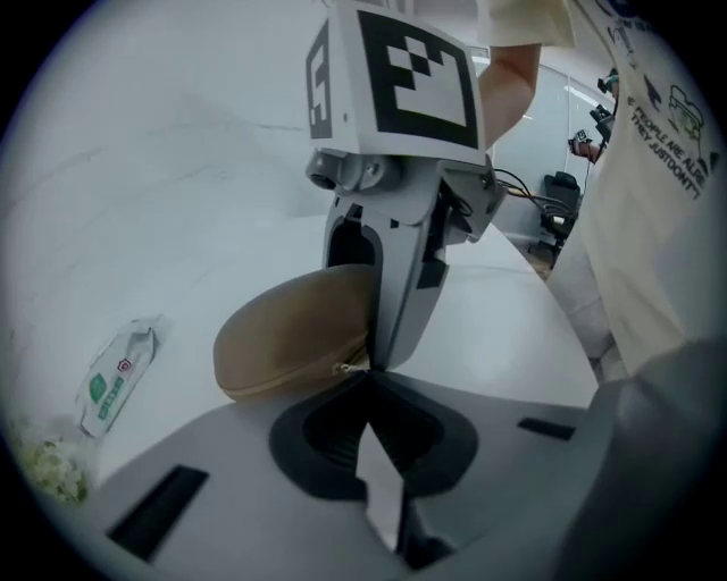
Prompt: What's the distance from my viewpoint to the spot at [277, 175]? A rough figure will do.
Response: 0.39 meters

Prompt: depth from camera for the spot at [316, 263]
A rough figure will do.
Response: 0.28 meters

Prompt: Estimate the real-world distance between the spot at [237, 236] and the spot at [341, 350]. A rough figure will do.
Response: 0.39 meters

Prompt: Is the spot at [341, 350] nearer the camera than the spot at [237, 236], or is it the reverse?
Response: The spot at [341, 350]

